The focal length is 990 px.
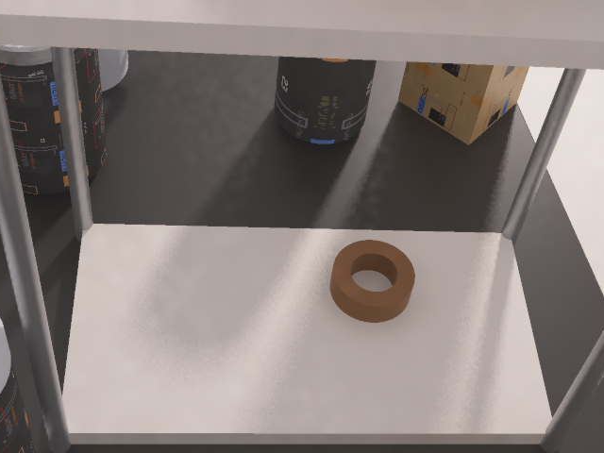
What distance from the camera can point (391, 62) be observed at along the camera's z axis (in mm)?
848

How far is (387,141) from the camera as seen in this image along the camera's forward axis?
787mm

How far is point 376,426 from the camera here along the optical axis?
0.609 m

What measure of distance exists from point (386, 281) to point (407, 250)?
33mm

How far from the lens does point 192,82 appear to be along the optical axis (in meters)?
0.810

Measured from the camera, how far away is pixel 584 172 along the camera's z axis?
1.647 metres

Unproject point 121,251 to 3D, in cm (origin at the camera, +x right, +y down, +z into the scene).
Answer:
(-12.3, 1.7, 67.7)

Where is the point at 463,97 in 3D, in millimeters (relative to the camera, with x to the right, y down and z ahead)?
(125, -100, 765)

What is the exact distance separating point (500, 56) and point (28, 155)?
0.404m

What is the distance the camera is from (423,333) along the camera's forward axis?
2.153ft

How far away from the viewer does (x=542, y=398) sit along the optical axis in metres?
0.633

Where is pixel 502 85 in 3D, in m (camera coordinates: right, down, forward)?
(0.156, -0.110, 0.771)

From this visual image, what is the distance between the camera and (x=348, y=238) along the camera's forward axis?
702 mm

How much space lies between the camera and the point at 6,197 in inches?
16.33

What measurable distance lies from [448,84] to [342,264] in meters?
0.193

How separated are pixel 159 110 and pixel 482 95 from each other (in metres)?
0.253

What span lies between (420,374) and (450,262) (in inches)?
3.79
